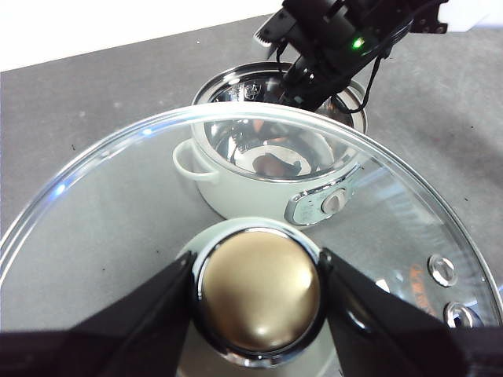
Which of the lid near (118, 215) and the gold-capped knob is at the front, depth-wise? Tell me briefly.
=> Going with the gold-capped knob.
How wide does the hand have to open to take the gold-capped knob? No need to be exact. Tell me briefly.
=> 0.03 m
How far off is the gold-capped knob near (261, 282) from the lid near (118, 215)? No need to be exact. Tell me briefly.
=> approx 0.47 m
